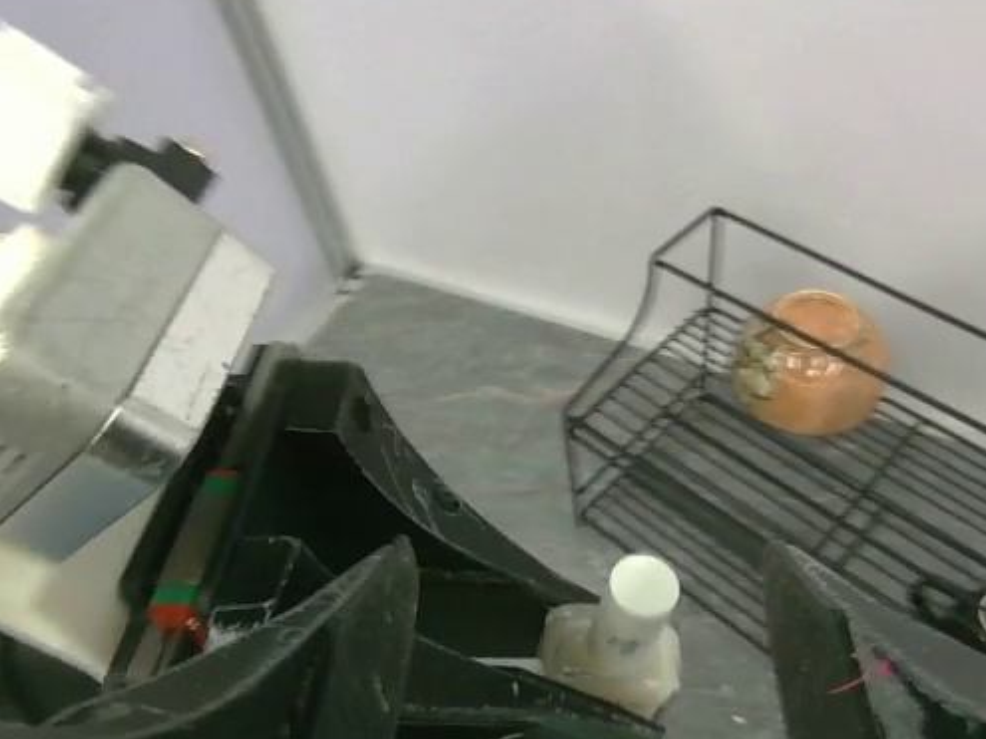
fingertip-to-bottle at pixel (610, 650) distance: 4.5 centimetres
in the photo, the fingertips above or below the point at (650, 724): above
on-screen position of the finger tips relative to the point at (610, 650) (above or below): above
